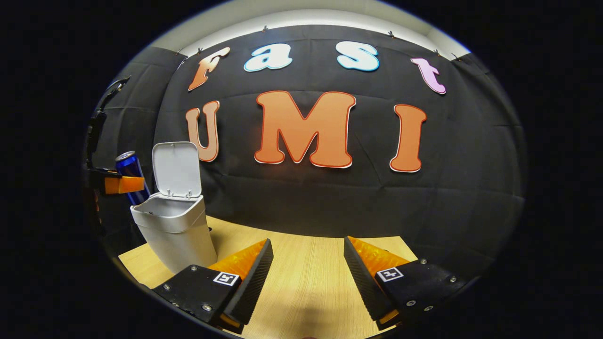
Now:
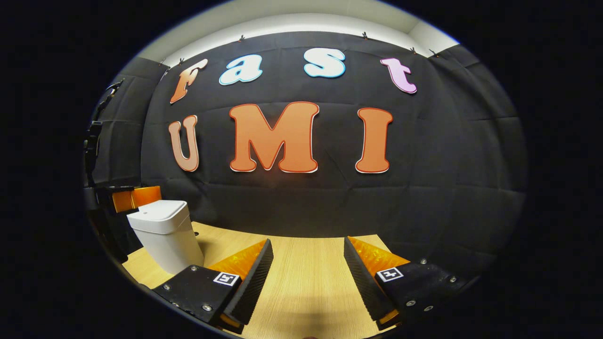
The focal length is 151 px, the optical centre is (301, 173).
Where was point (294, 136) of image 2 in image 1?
[329, 127]
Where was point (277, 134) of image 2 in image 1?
[310, 125]
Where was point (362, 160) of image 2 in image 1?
[396, 158]
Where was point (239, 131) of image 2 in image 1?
[267, 119]
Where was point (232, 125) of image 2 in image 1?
[260, 113]
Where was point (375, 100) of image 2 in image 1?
[409, 97]
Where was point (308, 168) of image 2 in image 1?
[342, 163]
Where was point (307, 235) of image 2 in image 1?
[330, 235]
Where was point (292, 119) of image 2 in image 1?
[327, 110]
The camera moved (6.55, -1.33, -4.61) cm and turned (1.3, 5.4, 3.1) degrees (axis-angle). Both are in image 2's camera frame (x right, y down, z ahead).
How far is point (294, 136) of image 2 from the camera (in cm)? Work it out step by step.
In image 1: (329, 127)
Lens distortion: too large to triangulate
Estimated depth: about 55.1 cm
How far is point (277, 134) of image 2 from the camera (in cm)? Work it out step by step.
In image 1: (310, 125)
Lens distortion: too large to triangulate
Estimated depth: about 55.4 cm
